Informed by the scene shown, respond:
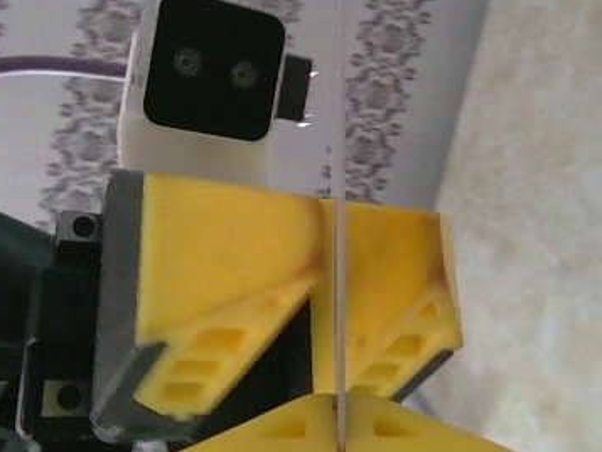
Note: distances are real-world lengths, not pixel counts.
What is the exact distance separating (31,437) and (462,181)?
47.7 cm

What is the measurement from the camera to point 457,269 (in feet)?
1.840

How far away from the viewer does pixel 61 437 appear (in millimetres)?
177

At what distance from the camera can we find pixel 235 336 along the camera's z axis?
0.426 feet

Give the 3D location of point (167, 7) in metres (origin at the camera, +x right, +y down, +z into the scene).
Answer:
(-0.039, -0.065, 0.194)

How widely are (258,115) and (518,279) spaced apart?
0.308 metres

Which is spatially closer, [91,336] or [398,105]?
[91,336]

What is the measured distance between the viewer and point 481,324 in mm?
500

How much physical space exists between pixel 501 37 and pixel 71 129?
412 millimetres

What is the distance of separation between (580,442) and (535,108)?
0.238 metres

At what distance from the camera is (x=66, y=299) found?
0.177 metres

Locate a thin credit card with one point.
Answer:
(341, 326)

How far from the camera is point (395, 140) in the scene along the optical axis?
0.693 m

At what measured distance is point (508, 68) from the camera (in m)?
0.539

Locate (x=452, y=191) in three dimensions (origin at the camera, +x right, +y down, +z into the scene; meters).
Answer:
(0.140, -0.032, 0.607)

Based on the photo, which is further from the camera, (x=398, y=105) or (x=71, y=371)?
(x=398, y=105)

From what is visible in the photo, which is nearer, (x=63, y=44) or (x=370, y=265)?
(x=370, y=265)

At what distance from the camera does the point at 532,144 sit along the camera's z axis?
18.72 inches
